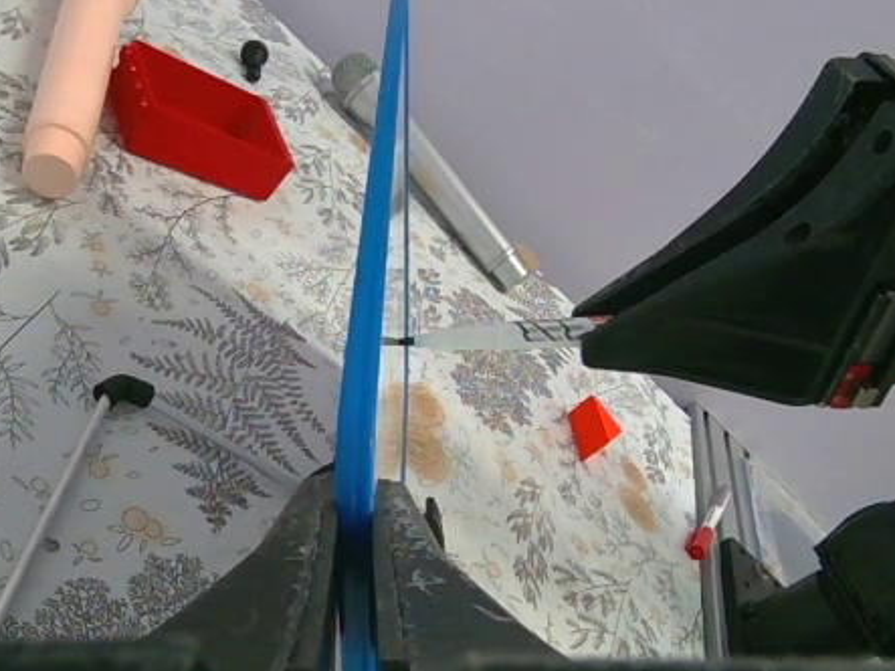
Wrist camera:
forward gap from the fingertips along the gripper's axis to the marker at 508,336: 13.1 cm.
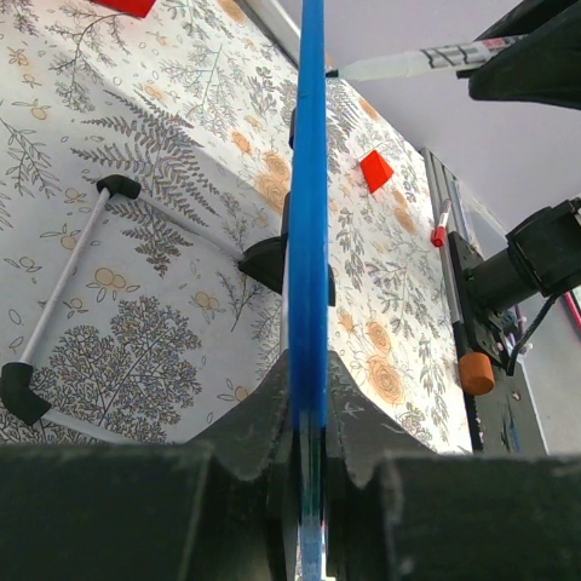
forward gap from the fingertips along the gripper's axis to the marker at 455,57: 13.4 cm.
